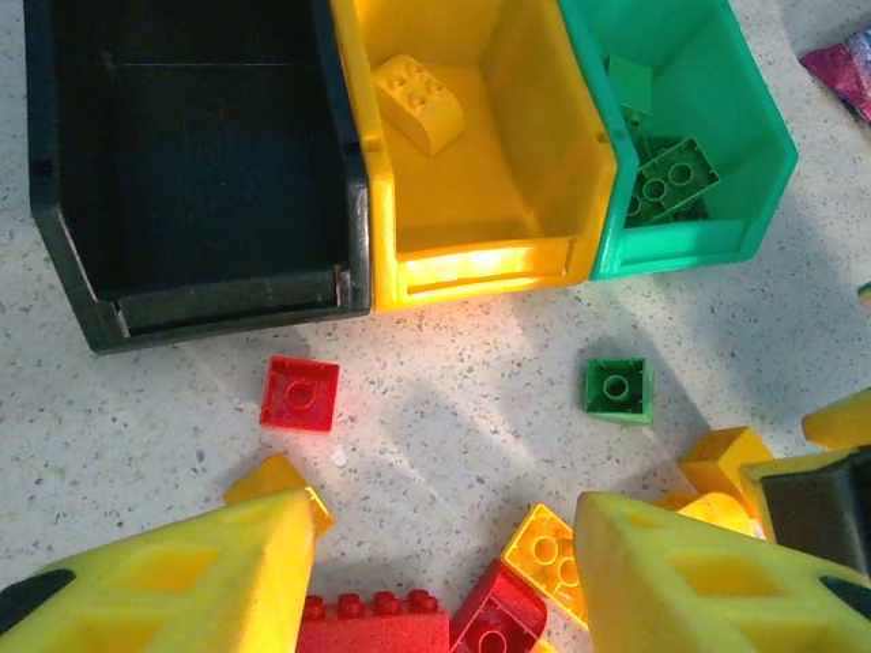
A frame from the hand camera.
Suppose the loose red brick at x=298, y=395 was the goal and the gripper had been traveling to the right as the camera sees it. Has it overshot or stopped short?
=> Overshot.
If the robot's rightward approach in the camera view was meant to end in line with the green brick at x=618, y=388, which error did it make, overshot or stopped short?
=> Stopped short.
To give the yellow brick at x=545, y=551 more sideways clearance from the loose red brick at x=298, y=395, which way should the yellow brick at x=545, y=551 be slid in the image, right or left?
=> Right.
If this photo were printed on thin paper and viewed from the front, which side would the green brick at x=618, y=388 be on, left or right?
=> Right.
